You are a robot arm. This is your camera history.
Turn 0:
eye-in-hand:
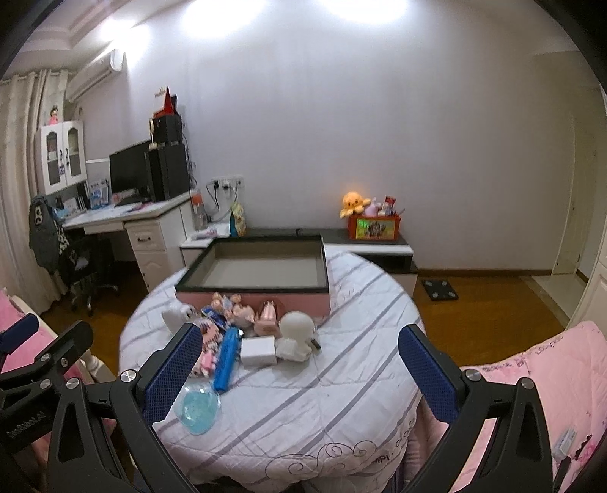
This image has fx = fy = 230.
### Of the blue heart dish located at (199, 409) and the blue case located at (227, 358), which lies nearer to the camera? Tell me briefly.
The blue heart dish, it seems.

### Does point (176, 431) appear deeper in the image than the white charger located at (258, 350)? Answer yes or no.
no

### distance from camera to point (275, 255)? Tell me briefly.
Roughly 60.2 cm.

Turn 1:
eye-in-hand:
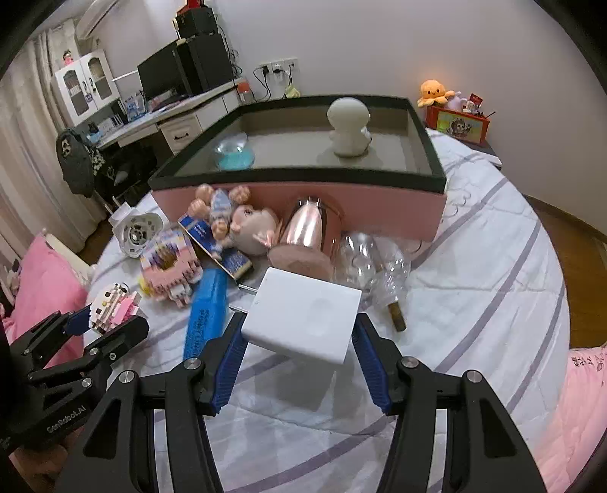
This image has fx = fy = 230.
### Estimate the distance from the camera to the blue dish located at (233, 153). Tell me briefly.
Maybe 27.8 cm.

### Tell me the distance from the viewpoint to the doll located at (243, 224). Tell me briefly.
Close to 17.1 cm.

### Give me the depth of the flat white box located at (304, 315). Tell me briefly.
10.2 cm, roughly.

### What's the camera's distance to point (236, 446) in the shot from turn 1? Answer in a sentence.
I'd estimate 10.2 cm.

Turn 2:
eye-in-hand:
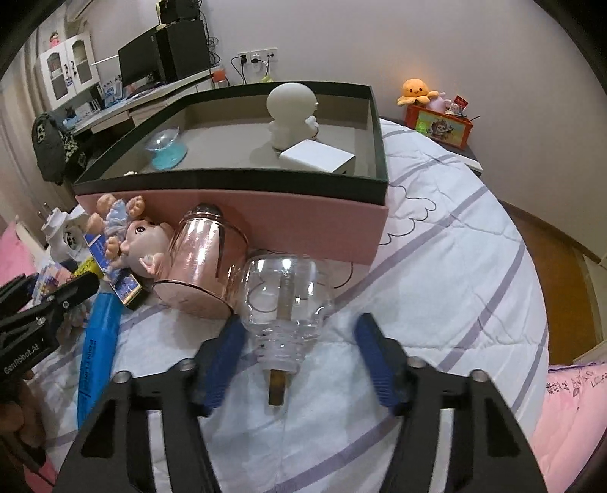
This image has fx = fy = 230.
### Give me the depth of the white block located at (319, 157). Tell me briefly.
16.9 cm or so.

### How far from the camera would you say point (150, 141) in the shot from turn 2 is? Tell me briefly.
22.8 cm.

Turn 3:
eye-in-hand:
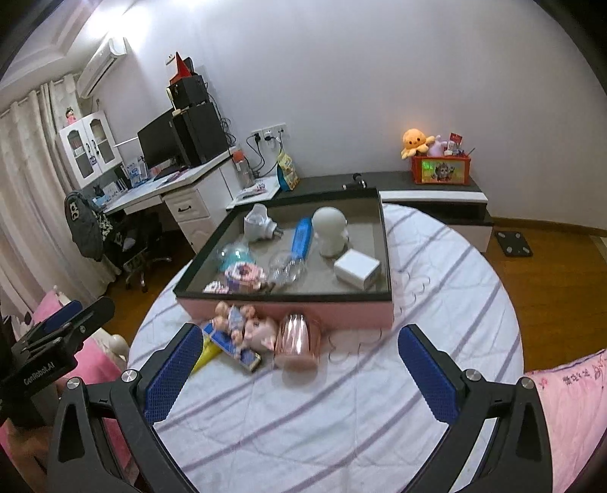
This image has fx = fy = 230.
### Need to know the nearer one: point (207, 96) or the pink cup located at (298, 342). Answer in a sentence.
That's the pink cup located at (298, 342).

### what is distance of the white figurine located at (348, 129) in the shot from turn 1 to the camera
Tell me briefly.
Around 23.3 cm.

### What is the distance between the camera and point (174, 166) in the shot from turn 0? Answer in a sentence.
I'd estimate 133.5 cm.

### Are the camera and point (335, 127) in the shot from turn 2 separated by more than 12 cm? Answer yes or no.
yes

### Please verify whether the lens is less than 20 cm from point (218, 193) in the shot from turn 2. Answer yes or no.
yes

